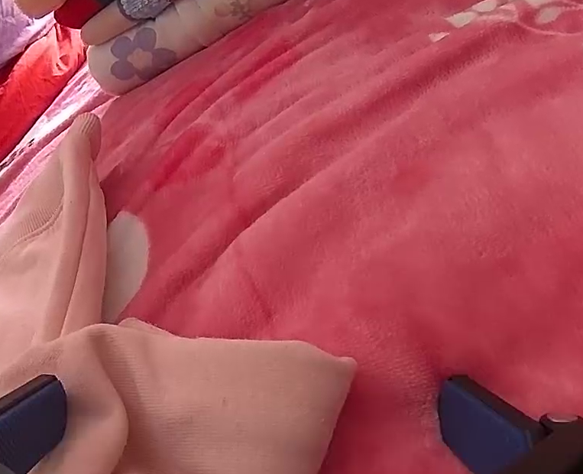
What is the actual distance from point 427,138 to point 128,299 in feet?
0.416

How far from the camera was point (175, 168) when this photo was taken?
271mm

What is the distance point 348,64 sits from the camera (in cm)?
25.7

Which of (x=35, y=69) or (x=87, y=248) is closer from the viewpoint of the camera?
(x=87, y=248)

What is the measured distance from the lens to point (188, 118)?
1.016 feet

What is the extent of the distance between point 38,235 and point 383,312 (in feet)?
0.676

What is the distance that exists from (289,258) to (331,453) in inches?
2.96

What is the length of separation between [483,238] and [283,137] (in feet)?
0.360

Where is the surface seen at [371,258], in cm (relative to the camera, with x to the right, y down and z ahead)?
(2.3, 0.6, 16.3)

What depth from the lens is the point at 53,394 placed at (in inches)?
4.43

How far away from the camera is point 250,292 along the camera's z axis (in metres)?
0.178

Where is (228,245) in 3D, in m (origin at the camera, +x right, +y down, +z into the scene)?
(-0.023, 0.003, 0.206)

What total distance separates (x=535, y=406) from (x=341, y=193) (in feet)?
0.331

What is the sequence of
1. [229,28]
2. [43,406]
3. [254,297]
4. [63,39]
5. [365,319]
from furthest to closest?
[63,39]
[229,28]
[254,297]
[365,319]
[43,406]

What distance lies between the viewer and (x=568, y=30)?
0.187 meters

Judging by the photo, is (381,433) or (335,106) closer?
(381,433)

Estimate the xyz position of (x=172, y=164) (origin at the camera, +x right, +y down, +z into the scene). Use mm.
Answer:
(-58, -35, 273)

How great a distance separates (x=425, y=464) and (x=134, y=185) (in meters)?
0.217

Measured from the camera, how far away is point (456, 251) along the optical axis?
0.486 feet

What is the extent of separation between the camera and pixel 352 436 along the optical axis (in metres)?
0.123

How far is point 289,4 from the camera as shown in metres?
0.372

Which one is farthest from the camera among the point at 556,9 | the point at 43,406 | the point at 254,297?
the point at 556,9

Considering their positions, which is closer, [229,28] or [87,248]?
[87,248]
